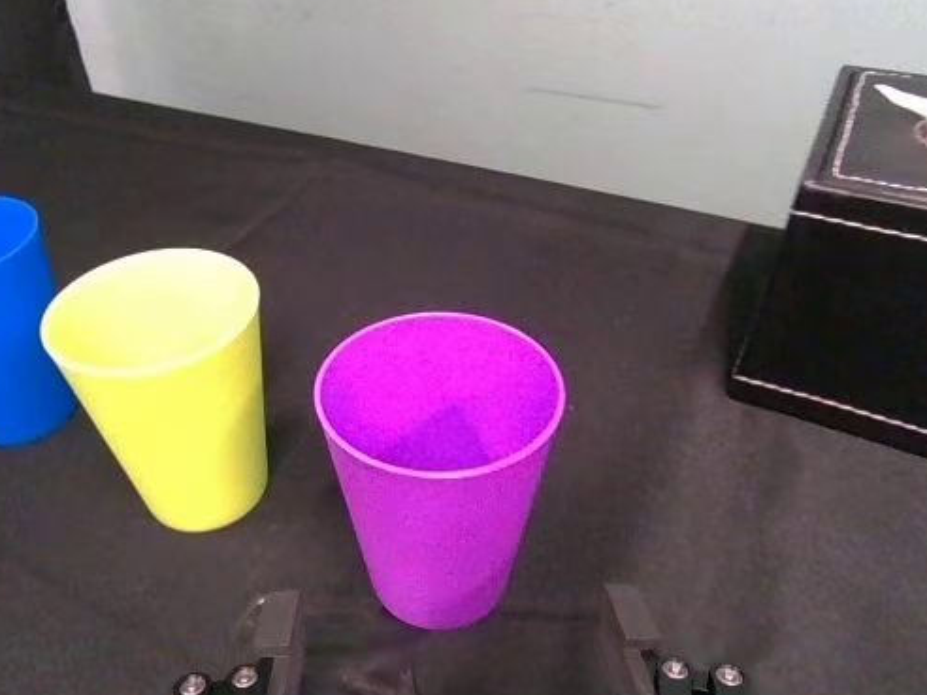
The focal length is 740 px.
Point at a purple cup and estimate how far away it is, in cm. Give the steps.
Location: (441, 404)
Opposite edges: (374, 590), (466, 315)
Apparent size = √((466 − 374)² + (590 − 315)²) = 290 px
Real size ≈ 8.7 cm
Distance = focal length × real size ÷ apparent size = 740 × 8.7 ÷ 290 = 22.2 cm
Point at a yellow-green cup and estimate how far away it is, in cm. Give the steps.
Location: (153, 338)
Opposite edges: (116, 260), (263, 488)
Apparent size = √((263 − 116)² + (488 − 260)²) = 271 px
Real size ≈ 9.1 cm
Distance = focal length × real size ÷ apparent size = 740 × 9.1 ÷ 271 = 24.8 cm
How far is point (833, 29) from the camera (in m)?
0.548
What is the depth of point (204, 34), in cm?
84.6
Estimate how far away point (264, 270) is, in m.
0.387
